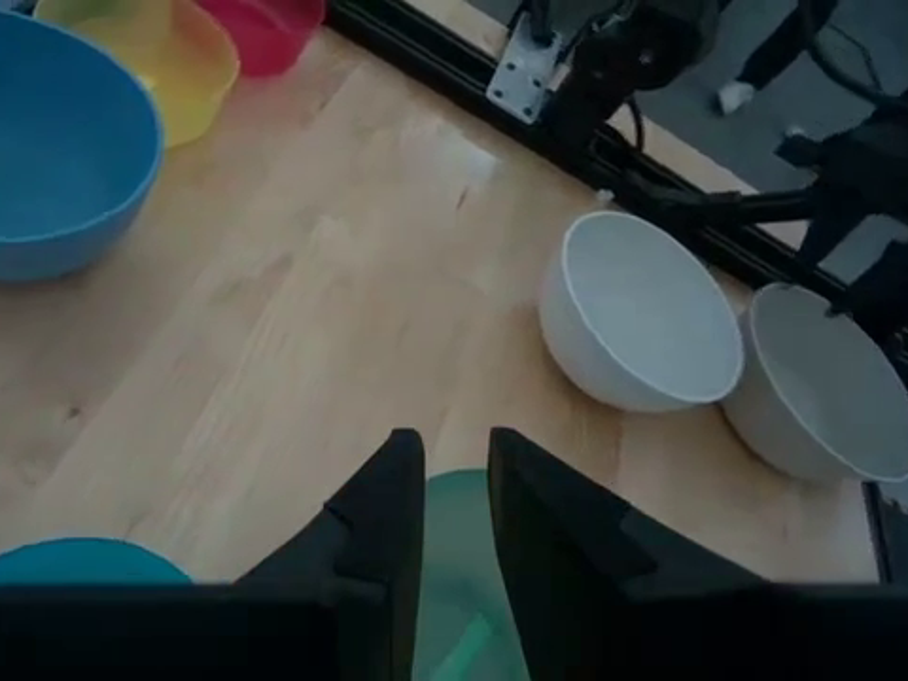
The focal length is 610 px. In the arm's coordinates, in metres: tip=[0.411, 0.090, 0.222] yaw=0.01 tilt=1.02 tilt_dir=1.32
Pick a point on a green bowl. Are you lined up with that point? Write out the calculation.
Green bowl: at (456, 566)
Where the gripper would land, going straight down: (236, 651)
Error right in the picture ≈ 0.114 m
Error up in the picture ≈ 0.051 m
Picture right, in the arm's axes = (cos(yaw), sin(yaw)) = (cos(0.01), sin(0.01)) = (1.000, 0.010)
Picture up, in the arm's axes = (-sin(yaw), cos(yaw)) = (-0.010, 1.000)
Move = error right * picture right + error up * picture up = 0.114 * (1.000, 0.010) + 0.051 * (-0.010, 1.000) = (0.113, 0.052) m
Target = tip + move = (0.411, 0.090) + (0.113, 0.052) = (0.524, 0.142) m
Distance to move = sqrt(0.113^2 + 0.052^2) = 0.124 m
Lined up (within 0.02 m)? 0.124 >= 0.02, so no
